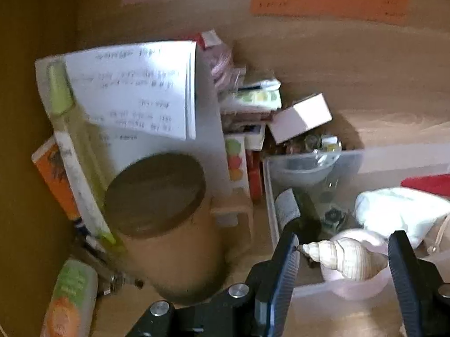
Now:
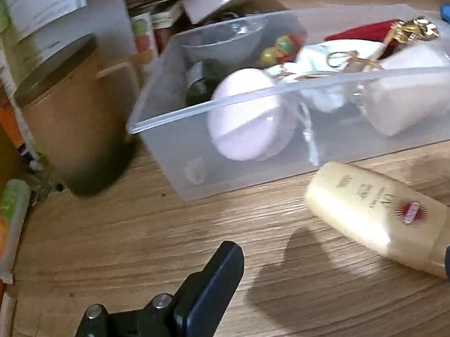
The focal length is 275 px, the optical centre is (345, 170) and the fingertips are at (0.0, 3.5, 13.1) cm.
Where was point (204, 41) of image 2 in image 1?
[291, 168]
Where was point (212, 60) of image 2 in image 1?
[298, 188]
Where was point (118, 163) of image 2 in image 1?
[216, 282]
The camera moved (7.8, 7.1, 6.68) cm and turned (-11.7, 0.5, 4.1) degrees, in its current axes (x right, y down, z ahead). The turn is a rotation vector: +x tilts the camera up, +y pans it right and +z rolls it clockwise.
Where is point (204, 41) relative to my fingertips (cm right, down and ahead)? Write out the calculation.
Same point in image 1: (291, 168)
Lens distortion: too large to triangulate
Depth by eye ≈ 22.9 cm
Right of the camera ≈ -14.3 cm
Down from the camera ≈ -13.1 cm
Offset = (right, down, depth) − fingertips = (-14.3, -13.1, 22.9) − (0.0, 3.5, 13.1) = (-14.3, -16.6, 9.8) cm
Is that point where the fingertips would close? no
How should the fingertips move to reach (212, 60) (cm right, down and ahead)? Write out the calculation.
Same point in image 1: (298, 188)
Lens distortion: too large to triangulate
Depth by eye ≈ 23.4 cm
Right of the camera ≈ -13.2 cm
Down from the camera ≈ -10.9 cm
Offset = (right, down, depth) − fingertips = (-13.2, -10.9, 23.4) − (0.0, 3.5, 13.1) = (-13.2, -14.4, 10.3) cm
Is that point where the fingertips would close? no
